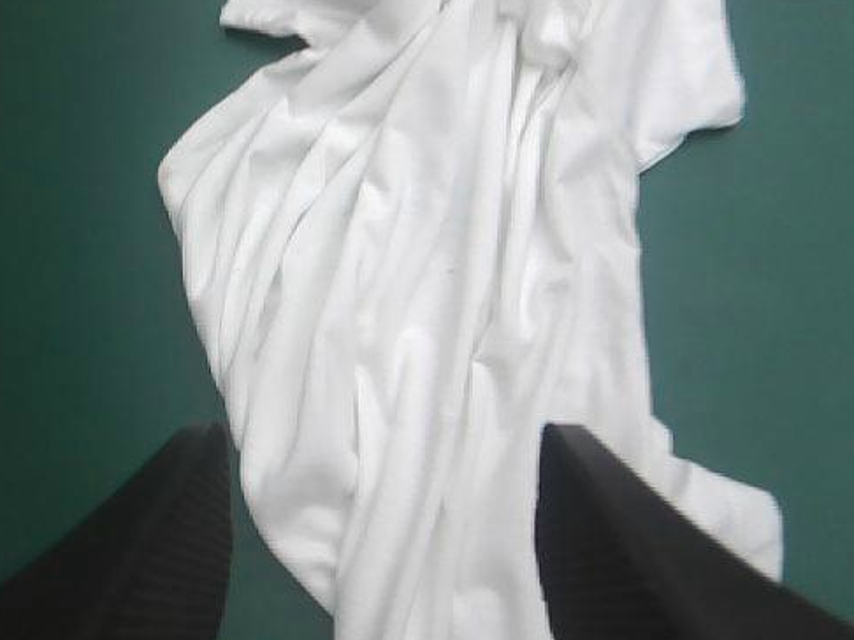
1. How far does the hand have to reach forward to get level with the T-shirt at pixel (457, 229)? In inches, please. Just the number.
10.8
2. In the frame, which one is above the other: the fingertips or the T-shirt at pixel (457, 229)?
the T-shirt at pixel (457, 229)
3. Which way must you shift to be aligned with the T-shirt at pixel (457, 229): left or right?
right
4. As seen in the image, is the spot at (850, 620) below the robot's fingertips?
yes
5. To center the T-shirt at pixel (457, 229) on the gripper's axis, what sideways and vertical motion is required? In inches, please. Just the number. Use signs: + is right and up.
[1.5, -2.2]
